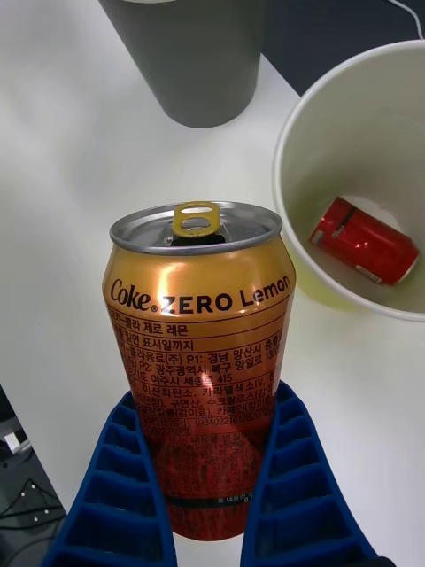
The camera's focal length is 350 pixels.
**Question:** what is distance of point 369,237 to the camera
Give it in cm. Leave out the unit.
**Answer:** 40.3

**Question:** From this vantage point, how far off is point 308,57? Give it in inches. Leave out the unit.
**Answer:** 20.5

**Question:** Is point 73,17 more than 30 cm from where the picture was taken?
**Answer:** yep

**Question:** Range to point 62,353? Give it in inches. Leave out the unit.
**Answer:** 19.6

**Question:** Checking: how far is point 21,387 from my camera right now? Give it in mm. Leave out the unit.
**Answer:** 497

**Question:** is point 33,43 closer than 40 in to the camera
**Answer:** yep

